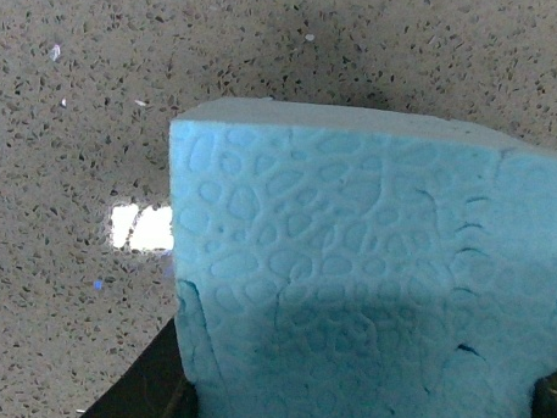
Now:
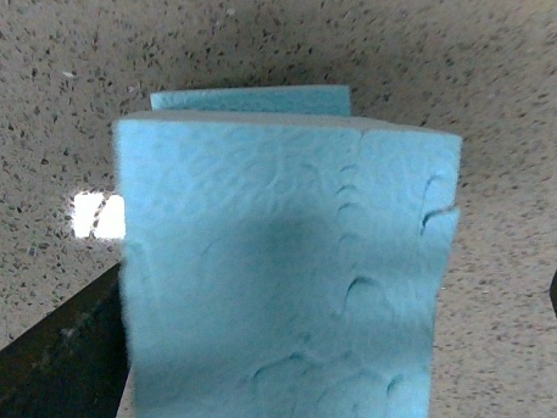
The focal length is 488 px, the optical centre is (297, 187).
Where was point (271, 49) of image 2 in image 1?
[350, 76]
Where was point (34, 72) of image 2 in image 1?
[107, 101]
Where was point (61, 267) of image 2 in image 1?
[127, 302]
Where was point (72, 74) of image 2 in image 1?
[145, 103]
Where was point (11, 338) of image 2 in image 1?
[74, 376]
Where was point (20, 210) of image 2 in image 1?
[87, 242]
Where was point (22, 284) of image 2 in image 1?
[87, 318]
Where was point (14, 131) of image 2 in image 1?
[84, 161]
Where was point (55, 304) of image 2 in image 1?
[119, 342]
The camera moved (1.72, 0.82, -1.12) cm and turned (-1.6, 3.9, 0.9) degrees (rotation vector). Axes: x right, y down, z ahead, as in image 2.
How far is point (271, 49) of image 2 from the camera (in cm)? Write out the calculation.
Match in image 1: (350, 76)
Lens distortion: small
Corrected for the turn = (350, 76) rotated by (1.6, -3.9, -0.9) degrees = (315, 62)
Shift in x = 315 − 271 = 44 px
Pixels from centre = 315 − 297 = 18 px
Depth = (focal length × move right − pixels from centre × move ahead) / shift = (488 × 1.72 − 18 × (-1.12)) / 44 = (839.36 − (-20.16)) / 44 = 859.52 / 44 = 19.5 cm
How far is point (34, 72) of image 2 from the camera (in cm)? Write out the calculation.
Match in image 1: (107, 101)
Lens distortion: small
Corrected for the turn = (107, 101) rotated by (1.6, -3.9, -0.9) degrees = (65, 87)
Shift in x = 65 − 34 = 31 px
Pixels from centre = 65 − 297 = -232 px
Depth = (focal length × move right − pixels from centre × move ahead) / shift = (488 × 1.72 − (-232) × (-1.12)) / 31 = (839.36 − 259.84) / 31 = 579.52 / 31 = 18.7 cm
